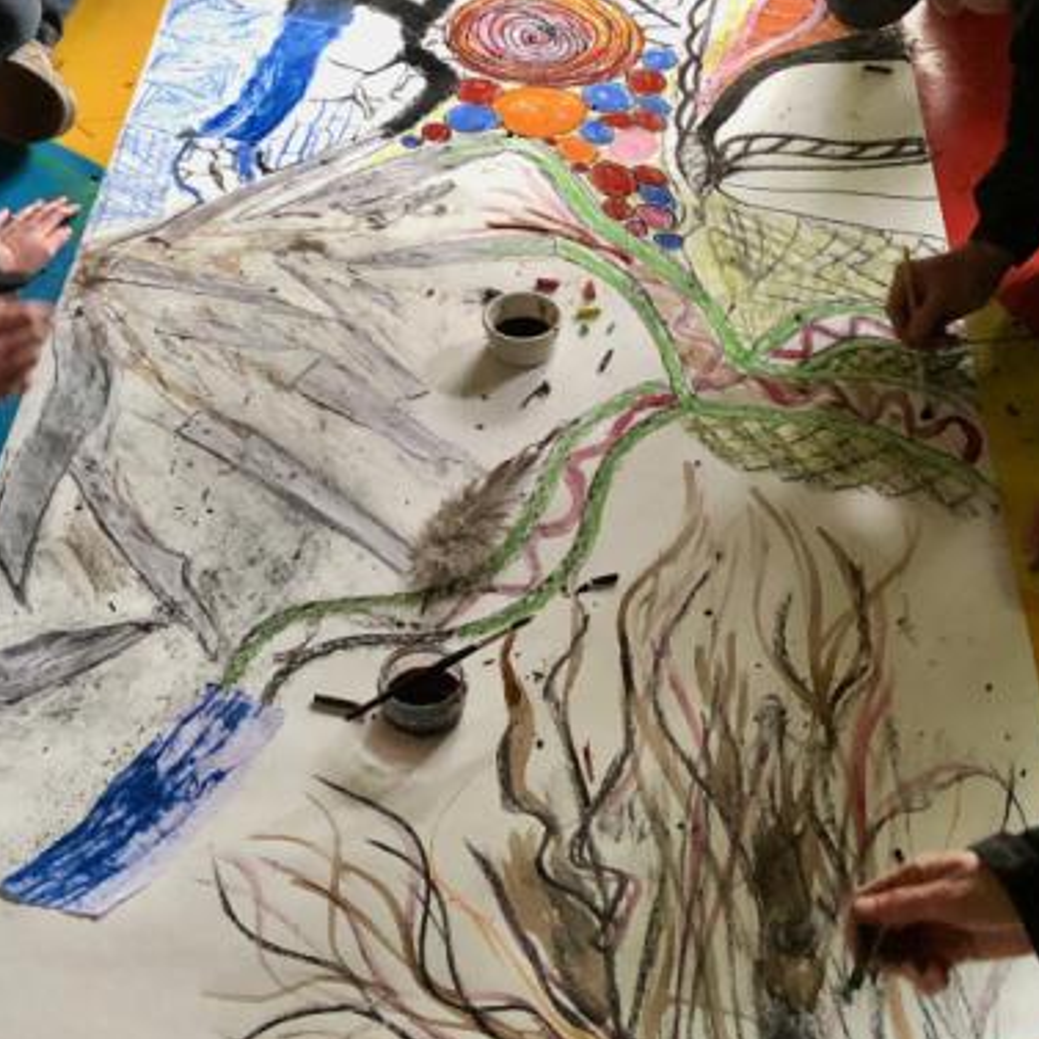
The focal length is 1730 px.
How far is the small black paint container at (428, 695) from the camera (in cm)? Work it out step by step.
Edges: (377, 695), (467, 695)
Real span ≈ 8.2 cm
Apparent span = 467 - 377 = 90 px
Depth = focal length * real span / apparent span = 1730 * 8.2 / 90 = 157.6 cm
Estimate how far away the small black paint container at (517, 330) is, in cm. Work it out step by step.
Edges: (521, 291), (521, 370)
Real span ≈ 8.9 cm
Apparent span = 370 - 291 = 79 px
Depth = focal length * real span / apparent span = 1730 * 8.9 / 79 = 194.9 cm
